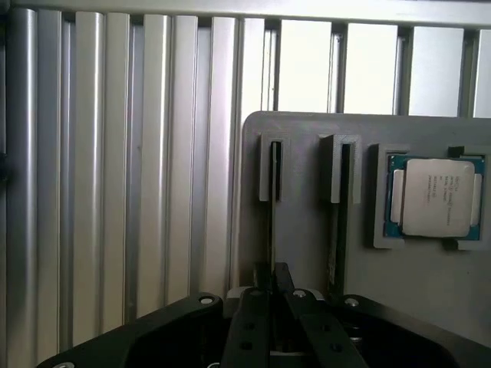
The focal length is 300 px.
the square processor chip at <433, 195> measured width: 0.05 m
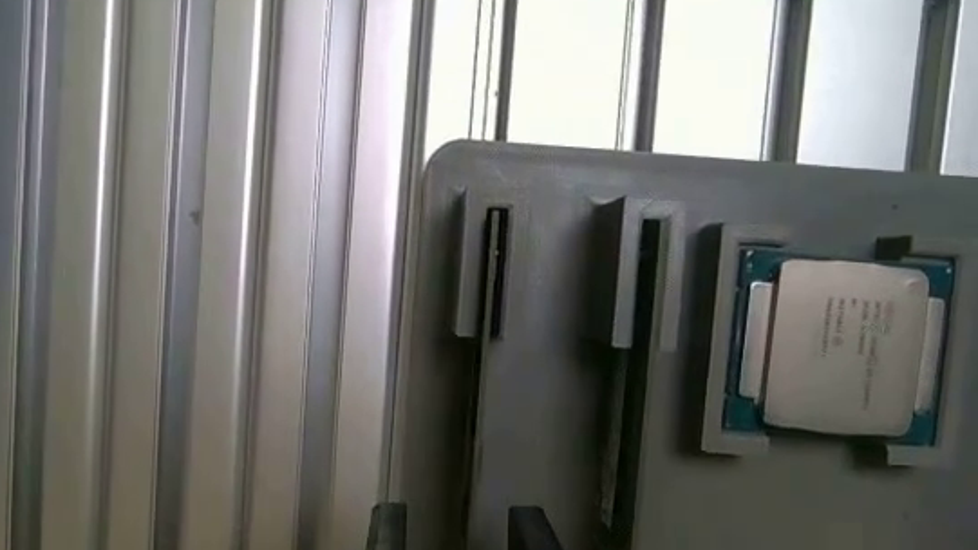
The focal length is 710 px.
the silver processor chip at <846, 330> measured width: 0.04 m
